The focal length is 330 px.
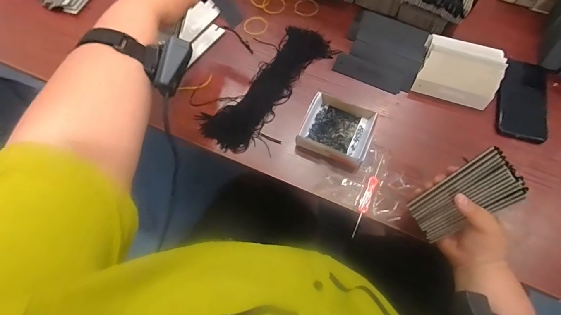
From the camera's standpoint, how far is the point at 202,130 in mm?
569

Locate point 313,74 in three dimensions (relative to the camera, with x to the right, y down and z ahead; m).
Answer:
(0.062, -0.157, 0.625)

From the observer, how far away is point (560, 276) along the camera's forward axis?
2.074 feet

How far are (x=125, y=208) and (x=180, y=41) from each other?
0.704ft

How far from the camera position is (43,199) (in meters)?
0.27

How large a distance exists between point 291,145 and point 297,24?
0.28 meters

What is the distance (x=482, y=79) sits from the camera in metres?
0.57

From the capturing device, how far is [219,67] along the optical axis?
25.01 inches

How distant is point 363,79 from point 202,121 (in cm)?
30.7

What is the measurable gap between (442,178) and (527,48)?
39.4cm

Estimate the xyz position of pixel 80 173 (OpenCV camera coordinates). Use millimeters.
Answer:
(-183, 15, 299)

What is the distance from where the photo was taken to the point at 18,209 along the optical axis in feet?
0.83

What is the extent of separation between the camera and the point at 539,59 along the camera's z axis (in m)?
0.61

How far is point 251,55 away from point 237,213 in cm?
33.1

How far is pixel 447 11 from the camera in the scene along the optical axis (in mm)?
608

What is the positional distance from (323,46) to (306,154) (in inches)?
9.41

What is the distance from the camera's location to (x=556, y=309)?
78.4cm

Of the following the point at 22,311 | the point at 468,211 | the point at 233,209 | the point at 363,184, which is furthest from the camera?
the point at 233,209

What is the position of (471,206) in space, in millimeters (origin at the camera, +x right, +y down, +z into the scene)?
(234, 61, 405)

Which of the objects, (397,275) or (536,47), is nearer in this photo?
(397,275)

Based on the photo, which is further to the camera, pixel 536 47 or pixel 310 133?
pixel 536 47

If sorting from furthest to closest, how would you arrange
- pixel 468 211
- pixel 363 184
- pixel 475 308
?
1. pixel 363 184
2. pixel 468 211
3. pixel 475 308

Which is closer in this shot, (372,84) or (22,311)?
(22,311)
